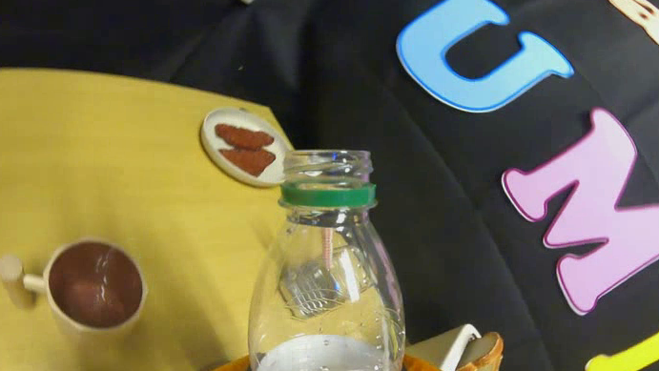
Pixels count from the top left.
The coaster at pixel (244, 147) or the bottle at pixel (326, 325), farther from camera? The coaster
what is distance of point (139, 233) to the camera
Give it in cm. 33.9 centimetres
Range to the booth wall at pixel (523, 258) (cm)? 48.6 centimetres
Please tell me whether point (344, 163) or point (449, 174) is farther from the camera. Point (449, 174)
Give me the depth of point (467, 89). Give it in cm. 55.1 centimetres
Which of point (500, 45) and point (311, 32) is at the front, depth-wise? Point (500, 45)
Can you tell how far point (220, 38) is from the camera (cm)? 84.7 centimetres
